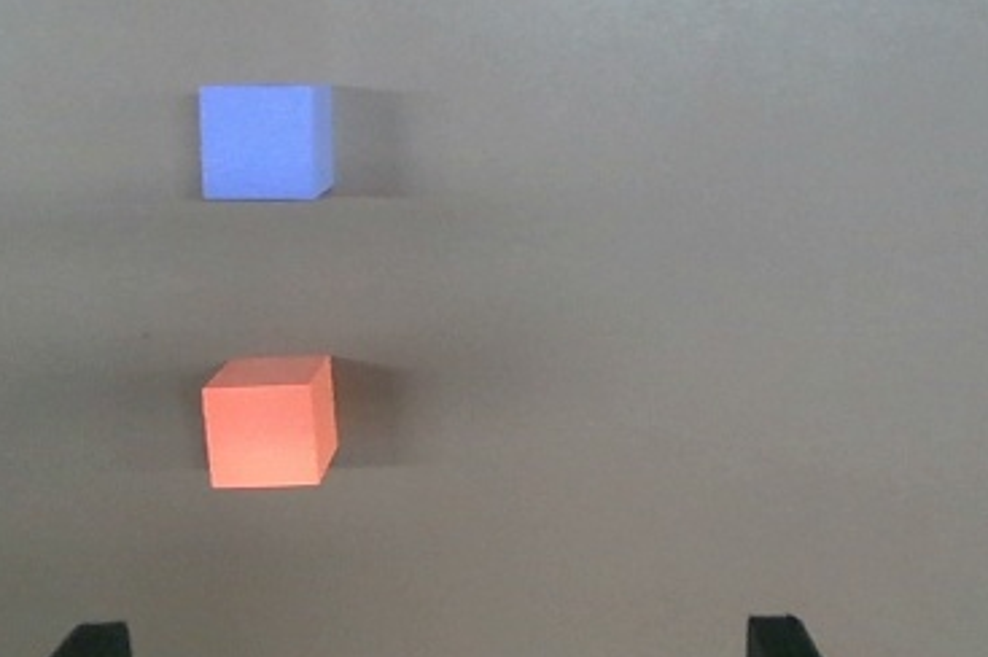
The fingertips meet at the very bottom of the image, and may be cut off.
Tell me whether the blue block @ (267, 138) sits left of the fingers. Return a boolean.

True

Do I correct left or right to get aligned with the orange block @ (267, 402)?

Left

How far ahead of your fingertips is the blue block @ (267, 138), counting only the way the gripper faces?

About 0.406 m

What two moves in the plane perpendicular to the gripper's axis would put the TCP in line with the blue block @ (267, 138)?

0.115 m to the left and 0.077 m up

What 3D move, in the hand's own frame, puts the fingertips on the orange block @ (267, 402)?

0.122 m to the left, 0.071 m down and 0.422 m forward

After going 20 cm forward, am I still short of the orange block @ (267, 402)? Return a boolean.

True

